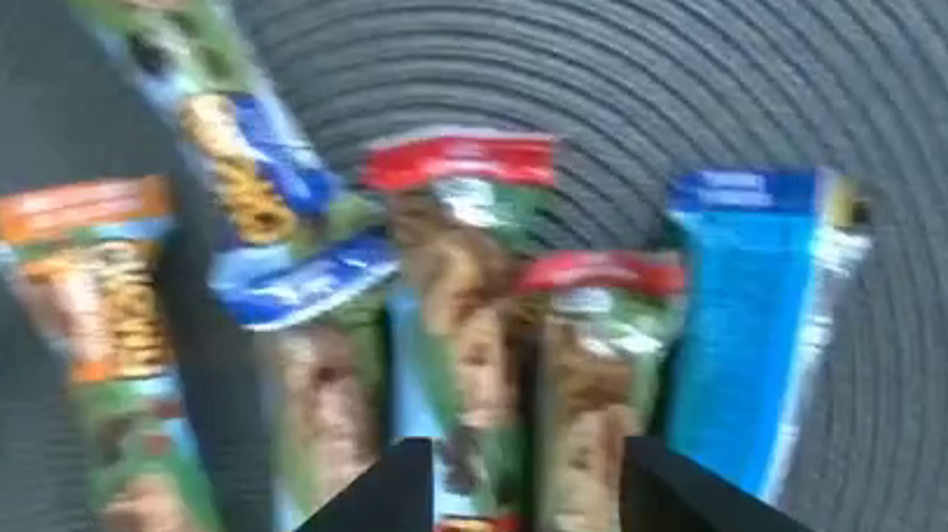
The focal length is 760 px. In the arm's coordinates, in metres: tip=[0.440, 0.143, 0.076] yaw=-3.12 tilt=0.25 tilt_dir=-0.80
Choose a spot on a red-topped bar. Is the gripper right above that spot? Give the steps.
Red-topped bar: at (577, 390)
Spot straight below the gripper: (548, 375)
Error right in the image ~ 0.006 m
Error up in the image ~ -0.003 m
Image right, in the arm's axes = (cos(yaw), sin(yaw)) = (cos(-3.12), sin(-3.12)) = (-1.000, -0.022)
Image up, in the arm's axes = (-sin(yaw), cos(yaw)) = (0.022, -1.000)
Move = error right * image right + error up * image up = 0.006 * (-1.000, -0.022) + (-0.003) * (0.022, -1.000) = (-0.006, 0.003) m
New position = tip + move = (0.440, 0.143) + (-0.006, 0.003) = (0.434, 0.146) m
Distance to move = sqrt((-0.006)**2 + 0.003**2) = 0.007 m
Lined up (within 0.02 m)? 0.007 < 0.02, so yes
